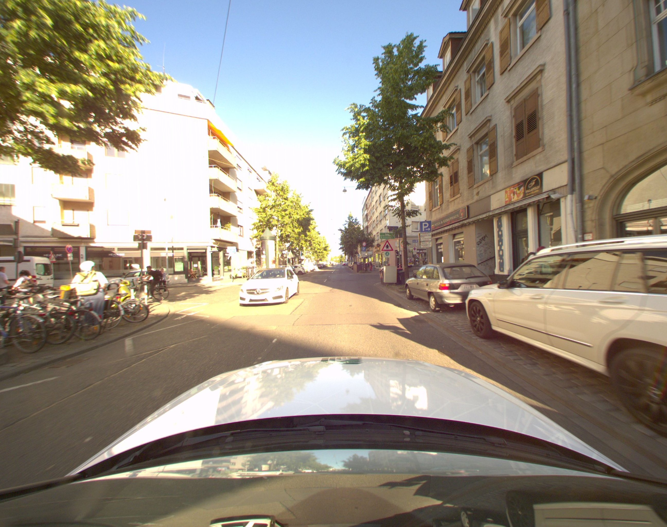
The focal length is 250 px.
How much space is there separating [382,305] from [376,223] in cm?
3873

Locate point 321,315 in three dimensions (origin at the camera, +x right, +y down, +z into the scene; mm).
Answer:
(-496, 1530, 7222)

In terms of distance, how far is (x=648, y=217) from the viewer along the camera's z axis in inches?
233

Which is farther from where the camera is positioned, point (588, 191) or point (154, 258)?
point (154, 258)

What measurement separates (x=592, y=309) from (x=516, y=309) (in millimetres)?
1150

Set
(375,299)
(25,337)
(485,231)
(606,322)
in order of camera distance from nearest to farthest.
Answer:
1. (606,322)
2. (25,337)
3. (375,299)
4. (485,231)

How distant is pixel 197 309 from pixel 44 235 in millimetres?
20729

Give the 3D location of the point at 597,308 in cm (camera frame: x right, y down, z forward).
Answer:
(267, 47, 257)

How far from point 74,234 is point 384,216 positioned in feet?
111

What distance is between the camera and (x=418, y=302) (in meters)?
9.11

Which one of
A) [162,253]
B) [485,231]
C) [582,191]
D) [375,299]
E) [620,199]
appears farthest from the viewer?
[162,253]

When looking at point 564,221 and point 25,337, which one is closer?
point 25,337

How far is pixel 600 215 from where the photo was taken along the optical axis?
675 cm

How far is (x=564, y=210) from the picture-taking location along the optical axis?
302 inches

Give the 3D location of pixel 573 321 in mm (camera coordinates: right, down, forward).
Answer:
(2675, 669, 2837)

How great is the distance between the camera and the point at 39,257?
1635 centimetres

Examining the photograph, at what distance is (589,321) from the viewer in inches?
104

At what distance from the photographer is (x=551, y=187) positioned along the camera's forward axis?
26.2 ft

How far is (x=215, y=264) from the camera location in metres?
28.4

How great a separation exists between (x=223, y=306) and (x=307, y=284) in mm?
8507

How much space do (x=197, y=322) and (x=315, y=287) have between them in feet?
30.3

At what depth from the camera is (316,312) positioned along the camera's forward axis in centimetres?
785
